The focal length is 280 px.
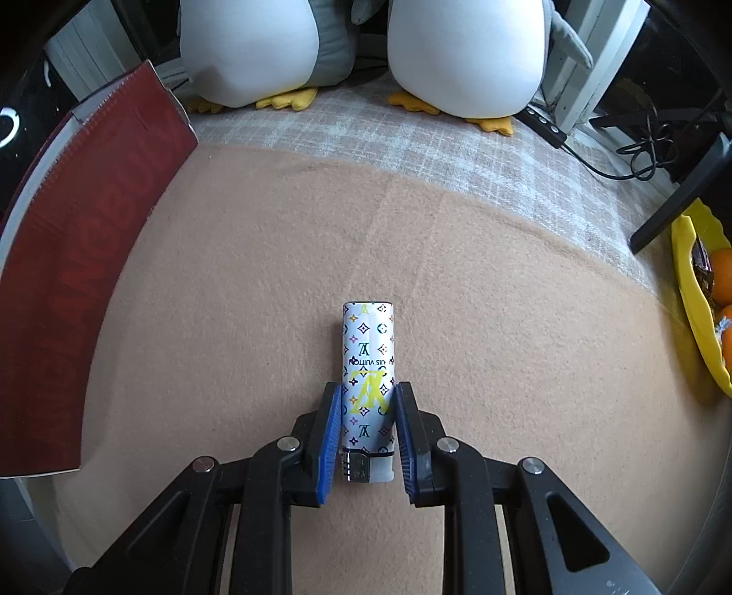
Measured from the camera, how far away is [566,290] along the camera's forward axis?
0.145m

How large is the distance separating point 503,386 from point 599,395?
0.251 ft

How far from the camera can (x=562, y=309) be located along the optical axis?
0.466 feet

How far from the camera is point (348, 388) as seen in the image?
11.8 cm

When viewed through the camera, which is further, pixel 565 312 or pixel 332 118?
pixel 332 118

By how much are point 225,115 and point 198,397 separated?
0.250m

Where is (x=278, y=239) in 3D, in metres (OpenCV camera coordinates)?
(-0.052, -0.046, 0.155)

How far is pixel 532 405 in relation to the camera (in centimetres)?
13.0

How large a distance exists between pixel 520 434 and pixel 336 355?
0.107 metres

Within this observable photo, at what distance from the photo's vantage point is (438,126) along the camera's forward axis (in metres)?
0.180

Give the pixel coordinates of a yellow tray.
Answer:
(699,310)

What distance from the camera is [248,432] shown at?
0.426 feet

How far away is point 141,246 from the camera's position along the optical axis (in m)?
0.159

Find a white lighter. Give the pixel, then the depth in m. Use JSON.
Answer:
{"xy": [368, 347], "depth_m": 0.121}

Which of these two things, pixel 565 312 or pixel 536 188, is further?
pixel 536 188

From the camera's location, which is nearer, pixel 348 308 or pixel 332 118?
pixel 348 308

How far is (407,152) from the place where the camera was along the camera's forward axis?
17.2 centimetres

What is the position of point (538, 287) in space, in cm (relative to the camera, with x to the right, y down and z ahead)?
(10.2, -1.8, 14.6)

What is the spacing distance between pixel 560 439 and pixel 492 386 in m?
0.059
